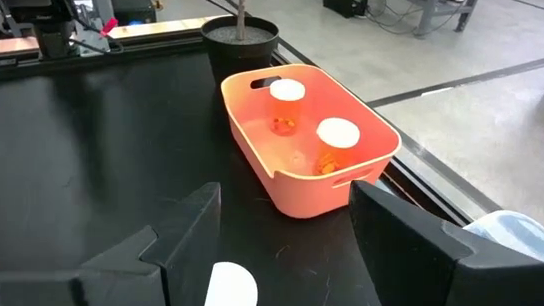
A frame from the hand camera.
range to point (105, 78): 0.54 m
depth at point (98, 104): 0.48 m
point (303, 241) depth (from camera): 0.32 m
estimated depth of point (429, 248): 0.07 m
nearer to lens (point (169, 149) / point (477, 186)): point (169, 149)
